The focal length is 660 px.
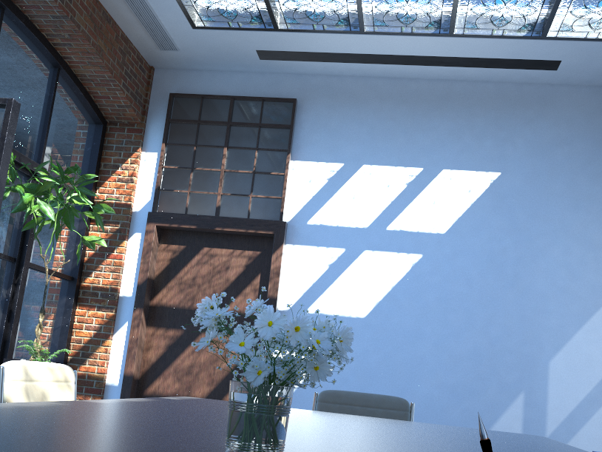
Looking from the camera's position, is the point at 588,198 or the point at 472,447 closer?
the point at 472,447

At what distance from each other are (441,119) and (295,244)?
6.16 ft

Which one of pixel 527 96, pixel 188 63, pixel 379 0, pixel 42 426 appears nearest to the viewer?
pixel 42 426

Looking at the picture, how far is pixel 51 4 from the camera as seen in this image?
5261 millimetres

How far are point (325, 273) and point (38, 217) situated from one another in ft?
8.55

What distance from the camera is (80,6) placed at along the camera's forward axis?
5.58 metres

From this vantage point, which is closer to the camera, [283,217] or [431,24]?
[431,24]

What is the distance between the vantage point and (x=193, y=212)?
21.5 feet

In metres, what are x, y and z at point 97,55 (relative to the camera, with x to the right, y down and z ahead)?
(-1.79, -1.49, 5.91)

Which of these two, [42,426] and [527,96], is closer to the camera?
[42,426]

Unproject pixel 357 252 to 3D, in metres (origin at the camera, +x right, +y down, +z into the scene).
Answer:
(0.54, 0.26, 6.25)

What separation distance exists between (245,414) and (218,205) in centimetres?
542

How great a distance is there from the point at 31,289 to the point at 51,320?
1.56 feet

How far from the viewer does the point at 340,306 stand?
20.2 ft

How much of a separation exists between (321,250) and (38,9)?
3.13m

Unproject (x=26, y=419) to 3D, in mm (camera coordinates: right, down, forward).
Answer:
(-618, 438, 1474)

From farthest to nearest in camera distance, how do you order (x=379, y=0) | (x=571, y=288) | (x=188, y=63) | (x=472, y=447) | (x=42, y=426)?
(x=188, y=63), (x=571, y=288), (x=379, y=0), (x=472, y=447), (x=42, y=426)

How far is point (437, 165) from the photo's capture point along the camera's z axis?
6.34m

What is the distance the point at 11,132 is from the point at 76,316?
282 centimetres

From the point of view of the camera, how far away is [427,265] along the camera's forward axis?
6.12 m

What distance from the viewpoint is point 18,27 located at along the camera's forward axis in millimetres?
5507

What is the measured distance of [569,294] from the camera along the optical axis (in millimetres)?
5860

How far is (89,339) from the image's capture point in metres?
6.39
